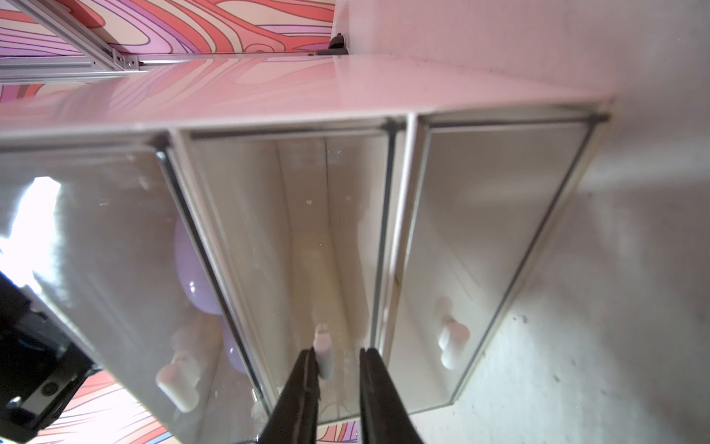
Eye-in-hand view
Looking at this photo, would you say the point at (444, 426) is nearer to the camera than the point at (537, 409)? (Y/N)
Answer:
N
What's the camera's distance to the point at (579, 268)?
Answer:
69 millimetres
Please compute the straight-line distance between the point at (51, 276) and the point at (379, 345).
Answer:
95 millimetres
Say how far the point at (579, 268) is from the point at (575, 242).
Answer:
7 millimetres
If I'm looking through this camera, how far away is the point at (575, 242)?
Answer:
70 millimetres
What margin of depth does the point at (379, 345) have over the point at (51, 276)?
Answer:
29 millimetres
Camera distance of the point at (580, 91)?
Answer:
62 millimetres
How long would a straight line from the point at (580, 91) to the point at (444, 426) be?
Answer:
181 millimetres
